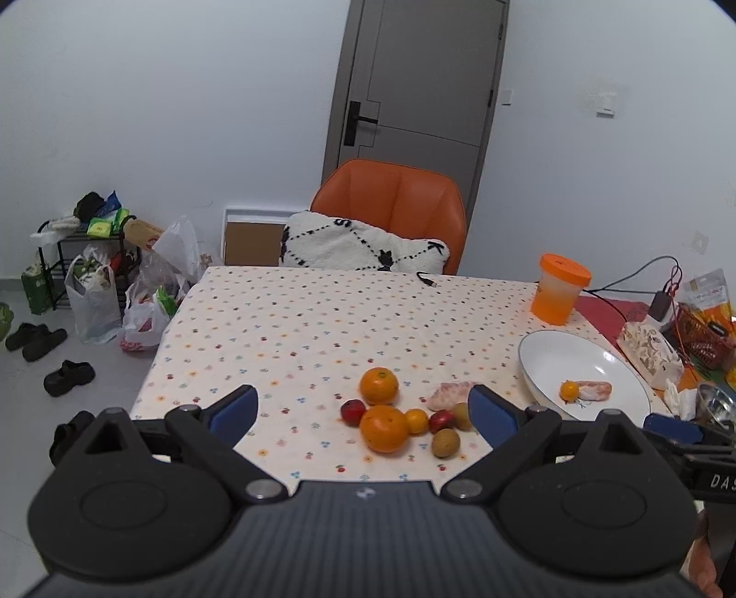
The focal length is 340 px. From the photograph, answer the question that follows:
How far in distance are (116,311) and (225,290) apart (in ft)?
4.301

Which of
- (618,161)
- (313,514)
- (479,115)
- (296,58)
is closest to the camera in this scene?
(313,514)

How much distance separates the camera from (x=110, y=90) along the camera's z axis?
1105 millimetres

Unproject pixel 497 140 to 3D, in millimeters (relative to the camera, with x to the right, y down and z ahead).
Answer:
(711, -906, 1602)

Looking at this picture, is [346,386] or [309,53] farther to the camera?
[309,53]

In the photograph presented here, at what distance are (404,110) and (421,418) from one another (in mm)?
1669

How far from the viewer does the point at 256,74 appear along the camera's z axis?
4.279 ft

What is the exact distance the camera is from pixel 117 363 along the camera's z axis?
4.073 ft

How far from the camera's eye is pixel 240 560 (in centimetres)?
3.9

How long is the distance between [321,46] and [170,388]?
1.675 meters

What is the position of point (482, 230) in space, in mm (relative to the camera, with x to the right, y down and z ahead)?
(647, -429, 1787)

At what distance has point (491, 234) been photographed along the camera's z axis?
171.7cm

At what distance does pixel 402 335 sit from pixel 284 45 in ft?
5.205

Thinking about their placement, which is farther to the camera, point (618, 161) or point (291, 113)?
point (291, 113)

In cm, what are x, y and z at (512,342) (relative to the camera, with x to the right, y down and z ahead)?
(21.7, 5.2, 47.5)

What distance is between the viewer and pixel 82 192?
1.320 metres

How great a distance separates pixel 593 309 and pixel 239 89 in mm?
1677

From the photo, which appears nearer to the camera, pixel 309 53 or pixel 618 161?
pixel 618 161

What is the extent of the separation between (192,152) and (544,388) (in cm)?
174.1

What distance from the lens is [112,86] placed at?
1098 mm

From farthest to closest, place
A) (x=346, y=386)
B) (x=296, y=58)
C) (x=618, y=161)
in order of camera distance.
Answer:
(x=296, y=58), (x=618, y=161), (x=346, y=386)

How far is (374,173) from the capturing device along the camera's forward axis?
102.5 cm

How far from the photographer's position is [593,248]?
3.453 feet
